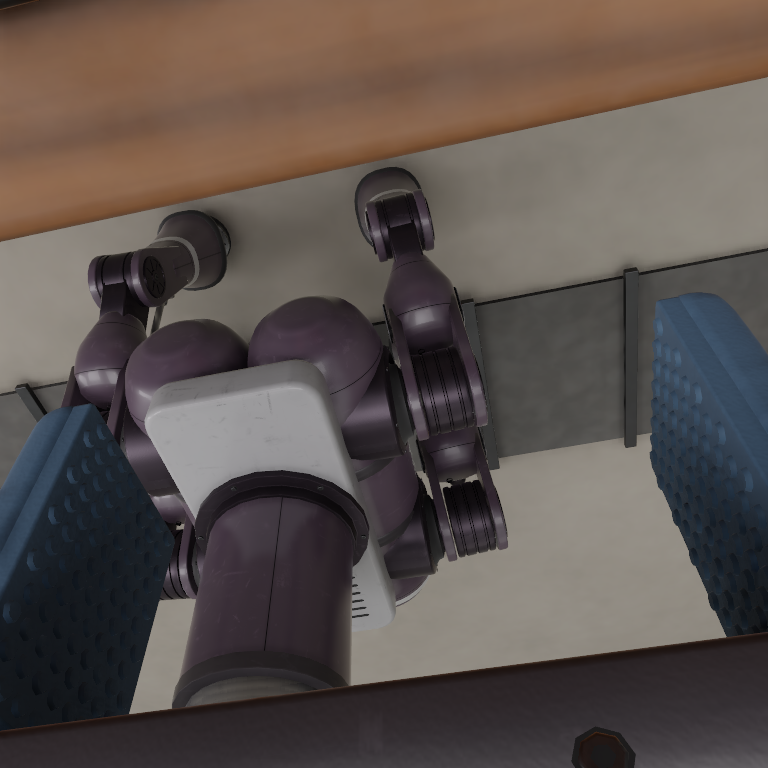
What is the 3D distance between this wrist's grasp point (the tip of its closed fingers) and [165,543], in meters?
0.050

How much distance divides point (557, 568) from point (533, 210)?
1001 mm

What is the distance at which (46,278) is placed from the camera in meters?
1.290

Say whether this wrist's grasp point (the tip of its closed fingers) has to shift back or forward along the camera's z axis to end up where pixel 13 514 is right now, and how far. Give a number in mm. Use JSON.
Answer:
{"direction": "back", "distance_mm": 26}

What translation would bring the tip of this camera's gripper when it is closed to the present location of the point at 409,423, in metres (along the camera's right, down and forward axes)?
(0.028, 0.035, 0.665)

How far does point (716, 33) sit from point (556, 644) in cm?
200.3

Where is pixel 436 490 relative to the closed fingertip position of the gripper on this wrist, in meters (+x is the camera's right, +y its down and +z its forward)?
(0.069, 0.130, 0.812)

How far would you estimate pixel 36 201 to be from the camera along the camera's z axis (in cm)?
34.0

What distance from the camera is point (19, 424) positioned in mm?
1485

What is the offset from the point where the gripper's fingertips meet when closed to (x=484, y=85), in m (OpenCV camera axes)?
(0.043, -0.139, 0.181)

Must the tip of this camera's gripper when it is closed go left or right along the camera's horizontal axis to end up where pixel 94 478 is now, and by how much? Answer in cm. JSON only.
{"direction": "left", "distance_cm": 4.9}

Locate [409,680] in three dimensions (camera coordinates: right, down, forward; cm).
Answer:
(0.2, 2.7, 6.5)

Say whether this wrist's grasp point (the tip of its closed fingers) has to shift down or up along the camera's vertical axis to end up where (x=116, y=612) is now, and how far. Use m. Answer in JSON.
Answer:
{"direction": "down", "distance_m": 0.029}

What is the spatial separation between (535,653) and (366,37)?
2061 mm

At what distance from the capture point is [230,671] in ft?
1.990

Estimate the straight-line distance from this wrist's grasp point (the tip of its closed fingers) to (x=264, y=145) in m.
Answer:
0.234

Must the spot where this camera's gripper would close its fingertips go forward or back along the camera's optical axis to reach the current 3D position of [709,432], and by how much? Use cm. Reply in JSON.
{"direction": "back", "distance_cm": 3.3}

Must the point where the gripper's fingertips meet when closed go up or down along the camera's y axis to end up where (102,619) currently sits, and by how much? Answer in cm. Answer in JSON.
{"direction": "down", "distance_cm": 2.8}

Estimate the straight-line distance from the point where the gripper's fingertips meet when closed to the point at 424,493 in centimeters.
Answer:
89.5

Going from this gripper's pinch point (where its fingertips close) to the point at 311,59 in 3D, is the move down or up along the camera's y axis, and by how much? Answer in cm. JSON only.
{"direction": "up", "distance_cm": 14.6}
